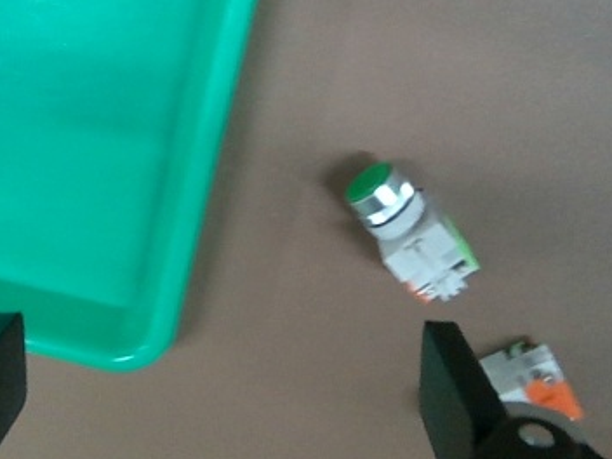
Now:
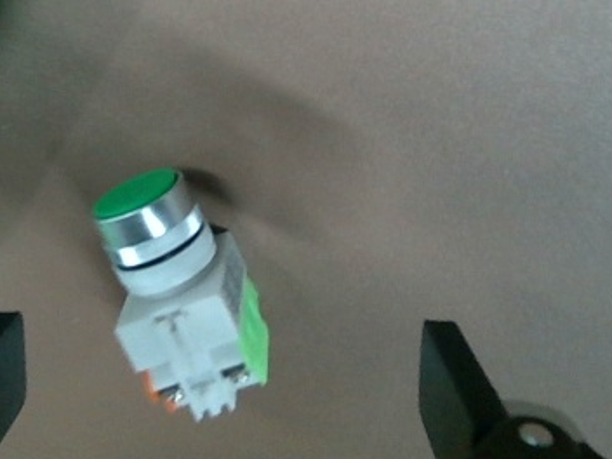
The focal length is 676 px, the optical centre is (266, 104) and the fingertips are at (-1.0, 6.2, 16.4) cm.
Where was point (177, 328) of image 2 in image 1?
[420, 249]
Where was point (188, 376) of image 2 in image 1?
[433, 276]
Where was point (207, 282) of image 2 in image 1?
[427, 219]
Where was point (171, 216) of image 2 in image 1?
[394, 190]
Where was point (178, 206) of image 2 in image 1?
[395, 183]
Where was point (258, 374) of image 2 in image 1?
[473, 265]
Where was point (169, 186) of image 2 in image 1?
[387, 174]
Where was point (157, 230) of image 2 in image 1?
[388, 201]
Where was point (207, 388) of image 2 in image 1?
[446, 280]
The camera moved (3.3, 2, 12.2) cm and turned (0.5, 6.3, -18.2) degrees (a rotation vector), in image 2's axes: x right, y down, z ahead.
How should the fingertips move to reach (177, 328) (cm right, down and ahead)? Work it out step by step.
Match in image 1: (420, 249)
Lens distortion: small
Corrected for the turn = (420, 249) rotated by (-0.5, -6.3, 18.2) degrees = (292, 282)
Disparity in x = 292 - 177 = 115 px
Pixels from centre = 292 - 266 = 26 px
Depth = (focal length × move right - pixels from centre × move ahead) / disparity = (676 × 3.3 - 26 × 12.2) / 115 = (2230.8 - 317.2) / 115 = 1913.6 / 115 = 16.6 cm
Right of the camera = (x - centre x) × depth / focal length = (177 - 266) × 16.6 / 676 = -2.2 cm
Down from the camera = (y - centre y) × depth / focal length = (328 - 104) × 16.6 / 676 = 5.5 cm
Offset = (right, down, depth) - fingertips = (-2.2, 5.5, 16.6) - (-1.0, 6.2, 16.4) = (-1.2, -0.7, 0.2) cm
Between the fingers? yes
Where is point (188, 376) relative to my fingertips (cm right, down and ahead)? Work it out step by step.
Match in image 1: (433, 276)
Lens distortion: small
Corrected for the turn = (433, 276) rotated by (-0.5, -6.3, 18.2) degrees = (296, 311)
Disparity in x = 296 - 188 = 108 px
Pixels from centre = 296 - 266 = 30 px
Depth = (focal length × move right - pixels from centre × move ahead) / disparity = (676 × 3.3 - 30 × 12.2) / 108 = (2230.8 - 366) / 108 = 1864.8 / 108 = 17.3 cm
Right of the camera = (x - centre x) × depth / focal length = (188 - 266) × 17.3 / 676 = -2.0 cm
Down from the camera = (y - centre y) × depth / focal length = (376 - 104) × 17.3 / 676 = 7.0 cm
Offset = (right, down, depth) - fingertips = (-2.0, 7.0, 17.3) - (-1.0, 6.2, 16.4) = (-1.0, 0.8, 0.9) cm
Between the fingers? maybe
